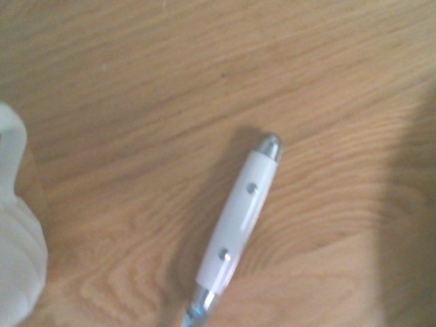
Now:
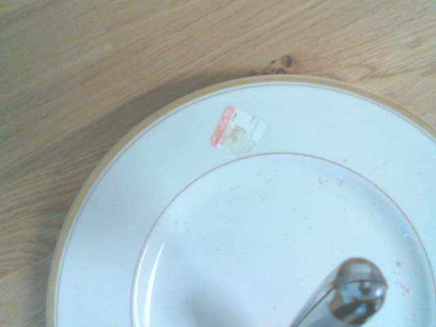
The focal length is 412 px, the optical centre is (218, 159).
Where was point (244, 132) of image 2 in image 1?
out of view
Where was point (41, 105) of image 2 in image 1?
[396, 34]
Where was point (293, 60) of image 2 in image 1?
out of view
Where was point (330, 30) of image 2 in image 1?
out of view
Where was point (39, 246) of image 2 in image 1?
[385, 206]
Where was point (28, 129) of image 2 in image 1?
[379, 62]
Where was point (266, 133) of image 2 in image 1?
out of view
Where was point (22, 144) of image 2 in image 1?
[371, 78]
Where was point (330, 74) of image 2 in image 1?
out of view
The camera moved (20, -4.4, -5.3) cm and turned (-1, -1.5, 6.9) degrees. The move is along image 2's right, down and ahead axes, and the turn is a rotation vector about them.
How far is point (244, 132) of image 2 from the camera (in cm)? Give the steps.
Match in image 1: out of view, so can't triangulate
Depth ≈ 23.8 cm
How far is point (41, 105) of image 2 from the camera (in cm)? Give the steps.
Match in image 1: (396, 34)
Lens distortion: small
Without the rotation = (396, 34) rotated by (1, 1.5, -6.9) degrees = (393, 3)
Shift in x = 393 − 41 = 352 px
Pixels from centre = 393 − 218 = 175 px
Depth = (focal length × move right − pixels from centre × move ahead) ÷ shift = (412 × 20 − 175 × (-5.3)) ÷ 352 = (8240 − (-927.5)) ÷ 352 = 9167.5 ÷ 352 = 26.0 cm
